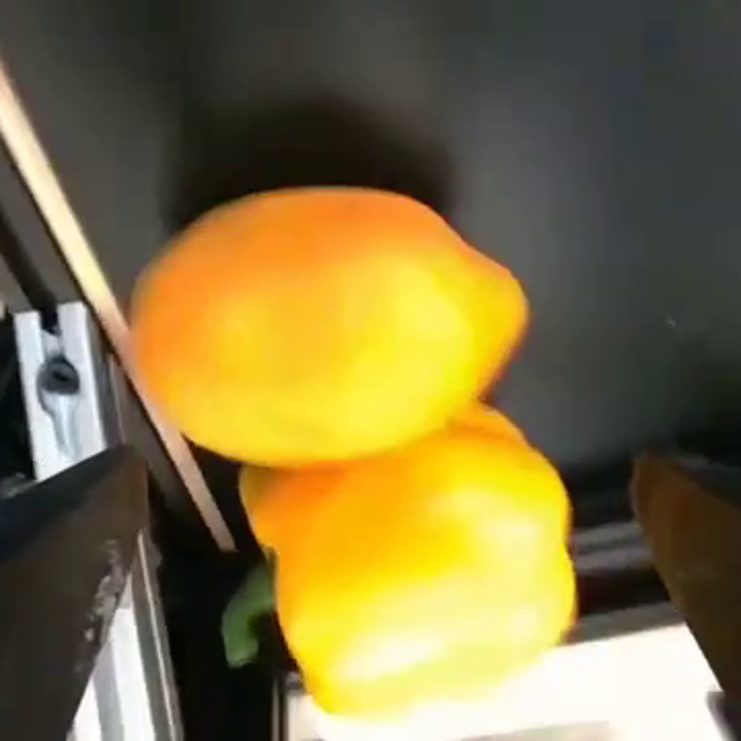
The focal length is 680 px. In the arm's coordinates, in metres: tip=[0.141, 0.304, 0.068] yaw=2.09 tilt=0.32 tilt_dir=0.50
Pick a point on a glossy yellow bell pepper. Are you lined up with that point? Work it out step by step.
Glossy yellow bell pepper: at (406, 567)
Where the gripper would land: (406, 386)
Error right in the picture ≈ 0.001 m
Error up in the picture ≈ -0.040 m
Picture right, in the arm's axes = (cos(yaw), sin(yaw)) = (cos(2.09), sin(2.09)) = (-0.496, 0.868)
Picture up, in the arm's axes = (-sin(yaw), cos(yaw)) = (-0.868, -0.496)
Move = error right * picture right + error up * picture up = 0.001 * (-0.496, 0.868) + (-0.040) * (-0.868, -0.496) = (0.034, 0.021) m
Goal = tip + move = (0.141, 0.304) + (0.034, 0.021) = (0.175, 0.325) m
Length of the move = sqrt(0.034^2 + 0.021^2) = 0.040 m
Lined up (within 0.02 m)? 0.040 >= 0.02, so no
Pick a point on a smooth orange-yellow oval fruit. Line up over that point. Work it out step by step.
Smooth orange-yellow oval fruit: at (313, 320)
Where the gripper would land: (406, 386)
Error right in the picture ≈ -0.017 m
Error up in the picture ≈ 0.012 m
Picture right, in the arm's axes = (cos(yaw), sin(yaw)) = (cos(2.09), sin(2.09)) = (-0.496, 0.868)
Picture up, in the arm's axes = (-sin(yaw), cos(yaw)) = (-0.868, -0.496)
Move = error right * picture right + error up * picture up = -0.017 * (-0.496, 0.868) + 0.012 * (-0.868, -0.496) = (-0.002, -0.021) m
Goal = tip + move = (0.141, 0.304) + (-0.002, -0.021) = (0.139, 0.283) m
Length of the move = sqrt((-0.002)^2 + (-0.021)^2) = 0.021 m
Already lined up (within 0.02 m)? 0.021 >= 0.02, so no
